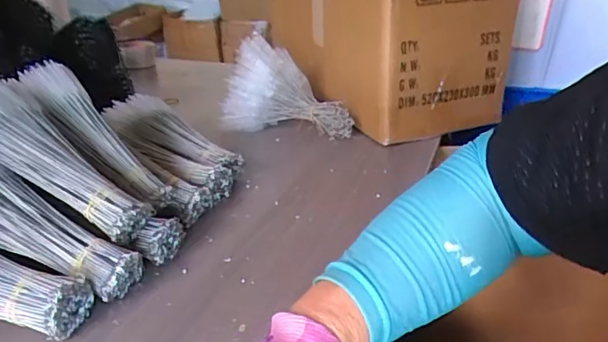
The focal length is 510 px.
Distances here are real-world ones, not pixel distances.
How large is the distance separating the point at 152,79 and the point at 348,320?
4.336 ft

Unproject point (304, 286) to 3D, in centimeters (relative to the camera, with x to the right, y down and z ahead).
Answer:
(0.0, 11.4, 49.7)

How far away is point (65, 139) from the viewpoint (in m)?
0.554

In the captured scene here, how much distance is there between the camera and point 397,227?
1.018 ft

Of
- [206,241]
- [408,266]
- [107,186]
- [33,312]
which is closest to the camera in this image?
[408,266]

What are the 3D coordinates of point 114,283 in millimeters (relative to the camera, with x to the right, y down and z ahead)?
(-170, 101, 454)

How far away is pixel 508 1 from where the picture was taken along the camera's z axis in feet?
2.496

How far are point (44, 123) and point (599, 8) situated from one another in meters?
0.844

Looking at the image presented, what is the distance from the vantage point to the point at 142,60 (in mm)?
1427

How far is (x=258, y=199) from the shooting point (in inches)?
25.99

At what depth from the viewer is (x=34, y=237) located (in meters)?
0.476

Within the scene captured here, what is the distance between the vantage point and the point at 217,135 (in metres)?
0.857

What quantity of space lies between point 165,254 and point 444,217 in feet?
1.063

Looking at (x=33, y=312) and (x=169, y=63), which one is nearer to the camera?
(x=33, y=312)

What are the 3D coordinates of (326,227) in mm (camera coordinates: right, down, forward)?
(26, 67, 600)

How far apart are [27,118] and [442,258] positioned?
45.1cm

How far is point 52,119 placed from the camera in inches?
22.68

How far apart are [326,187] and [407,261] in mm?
391

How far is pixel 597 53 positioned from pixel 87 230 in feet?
2.836

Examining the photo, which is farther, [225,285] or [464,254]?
[225,285]

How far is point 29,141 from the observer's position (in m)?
0.519

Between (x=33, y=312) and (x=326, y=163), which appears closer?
(x=33, y=312)

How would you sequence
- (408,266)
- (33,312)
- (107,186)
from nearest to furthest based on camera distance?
(408,266) < (33,312) < (107,186)
